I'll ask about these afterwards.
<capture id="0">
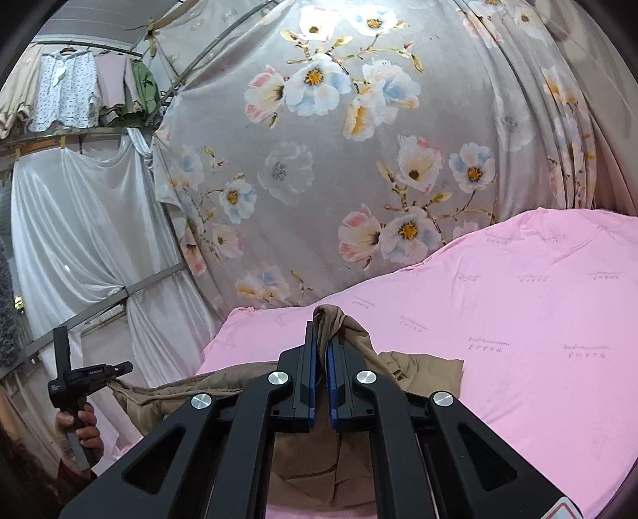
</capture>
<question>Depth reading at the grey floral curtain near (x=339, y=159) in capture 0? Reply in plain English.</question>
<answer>Depth: 72.7 centimeters.</answer>
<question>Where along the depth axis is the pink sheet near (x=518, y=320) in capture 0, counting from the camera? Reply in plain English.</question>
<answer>Around 36.2 centimeters.</answer>
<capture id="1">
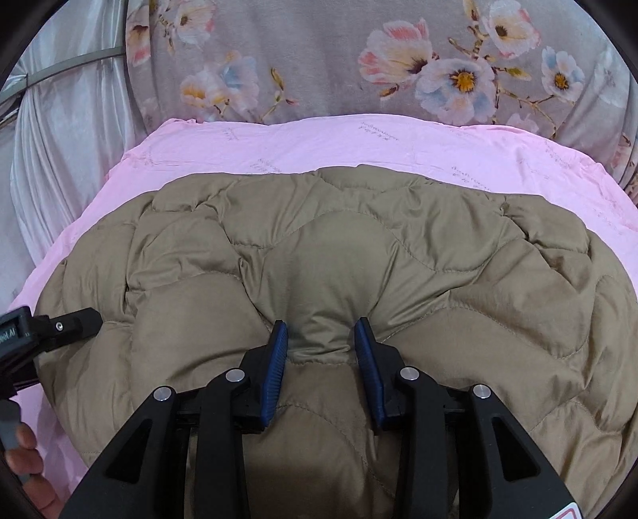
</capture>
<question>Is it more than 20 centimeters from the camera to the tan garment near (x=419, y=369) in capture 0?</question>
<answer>Yes</answer>
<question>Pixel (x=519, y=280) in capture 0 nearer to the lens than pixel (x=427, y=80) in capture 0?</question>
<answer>Yes</answer>
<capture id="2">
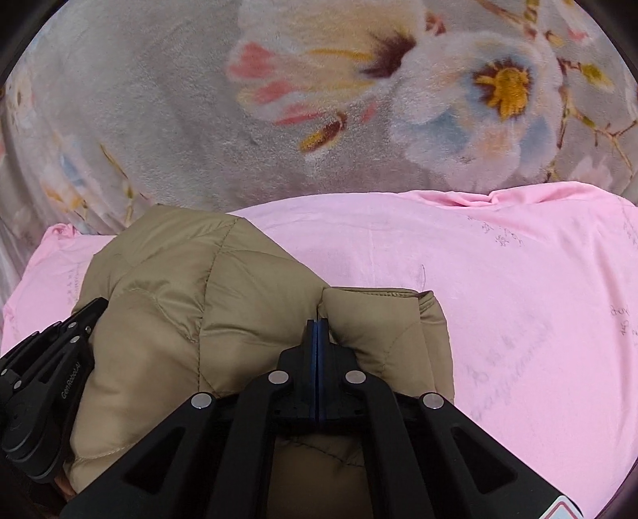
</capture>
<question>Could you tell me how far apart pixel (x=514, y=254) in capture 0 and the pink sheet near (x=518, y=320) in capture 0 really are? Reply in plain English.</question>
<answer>Around 29.8 centimeters.</answer>
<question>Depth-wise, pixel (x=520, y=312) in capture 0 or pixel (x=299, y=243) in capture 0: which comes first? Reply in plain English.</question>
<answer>Pixel (x=520, y=312) in capture 0 is the nearer one.</answer>
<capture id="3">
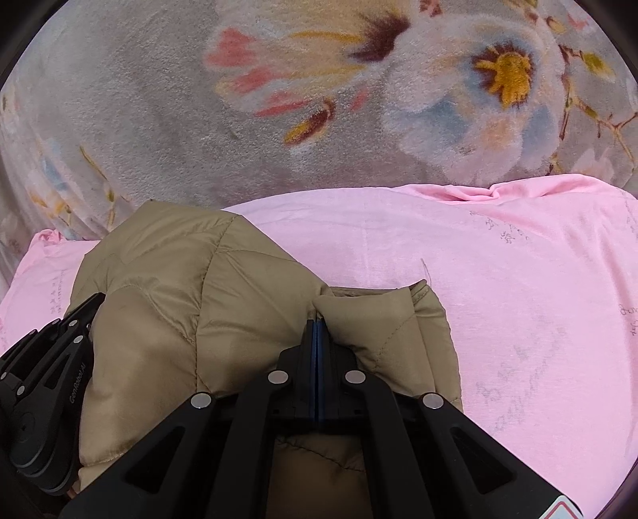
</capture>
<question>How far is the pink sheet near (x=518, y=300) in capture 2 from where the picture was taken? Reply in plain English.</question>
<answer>Roughly 13.7 centimeters.</answer>
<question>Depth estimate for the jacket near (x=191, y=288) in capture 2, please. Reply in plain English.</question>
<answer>I'd estimate 10.5 centimeters.</answer>
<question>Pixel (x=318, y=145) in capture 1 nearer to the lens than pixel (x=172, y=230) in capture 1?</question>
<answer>No</answer>
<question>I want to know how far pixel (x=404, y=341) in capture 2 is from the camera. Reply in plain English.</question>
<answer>About 9.1 centimeters.</answer>
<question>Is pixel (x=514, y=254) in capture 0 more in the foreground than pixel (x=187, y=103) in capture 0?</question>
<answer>Yes</answer>
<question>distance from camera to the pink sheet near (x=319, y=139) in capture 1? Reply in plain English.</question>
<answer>Somewhere near 44.3 centimeters.</answer>
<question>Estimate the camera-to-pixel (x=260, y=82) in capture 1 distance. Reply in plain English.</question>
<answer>Looks like 49.7 centimeters.</answer>
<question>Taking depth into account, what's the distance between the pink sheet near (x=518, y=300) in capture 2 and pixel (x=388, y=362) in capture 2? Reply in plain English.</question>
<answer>Around 13.0 centimeters.</answer>
